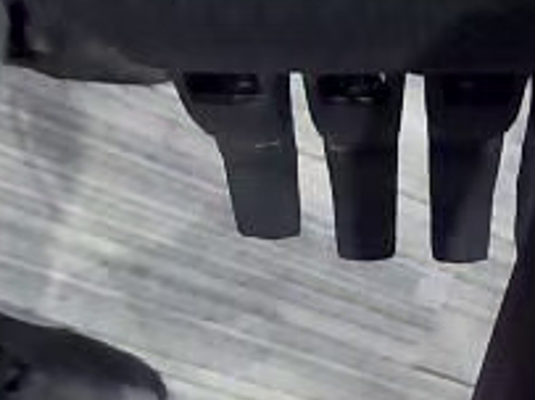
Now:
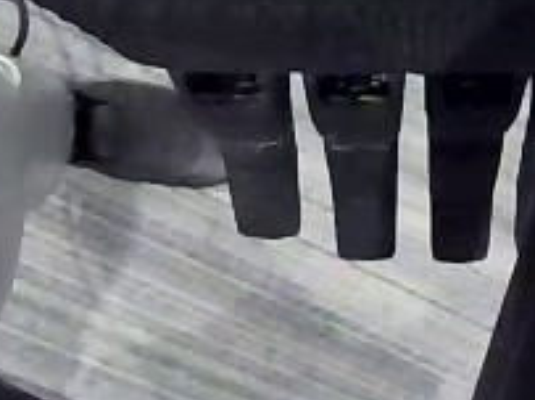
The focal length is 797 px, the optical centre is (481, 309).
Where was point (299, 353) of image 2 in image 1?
[273, 256]
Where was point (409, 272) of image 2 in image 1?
hidden
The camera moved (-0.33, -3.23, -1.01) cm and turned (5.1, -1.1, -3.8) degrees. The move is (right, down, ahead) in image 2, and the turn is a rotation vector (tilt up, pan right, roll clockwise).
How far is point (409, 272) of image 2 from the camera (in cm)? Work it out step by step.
Match in image 1: hidden, so can't triangulate
Depth by eye ≈ 62.9 cm
